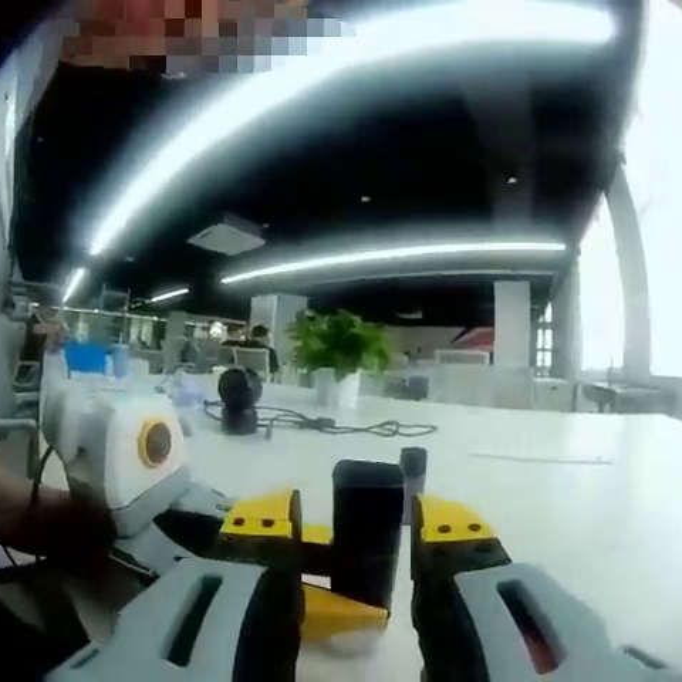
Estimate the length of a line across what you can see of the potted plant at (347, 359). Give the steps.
Physical size ≈ 29.4 cm
Opposite edges: (294, 359), (390, 359)
Size in pixels = 390 − 294 = 96 px
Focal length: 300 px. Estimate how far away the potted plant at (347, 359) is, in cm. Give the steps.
Distance = focal length × physical size / size in pixels = 300 × 29.4 / 96 = 91.9 cm
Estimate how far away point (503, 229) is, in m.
3.299
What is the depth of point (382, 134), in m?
2.001
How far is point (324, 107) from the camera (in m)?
1.693
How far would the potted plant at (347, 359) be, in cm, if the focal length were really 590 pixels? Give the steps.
Distance = focal length × physical size / size in pixels = 590 × 29.4 / 96 = 180.7 cm
